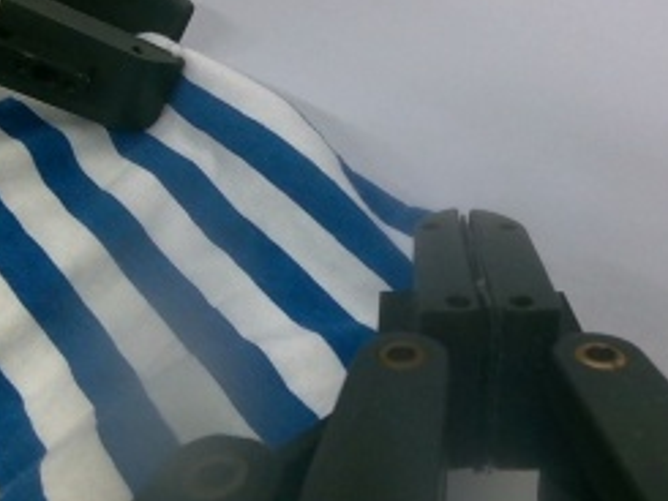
Depth to pixel <549, 417>, please.
approx. 7.6cm
Depth to pixel <175, 333>, please.
approx. 12.9cm
Depth to pixel <380, 178>, please.
approx. 16.0cm
Depth to pixel <6, 358>, please.
approx. 12.5cm
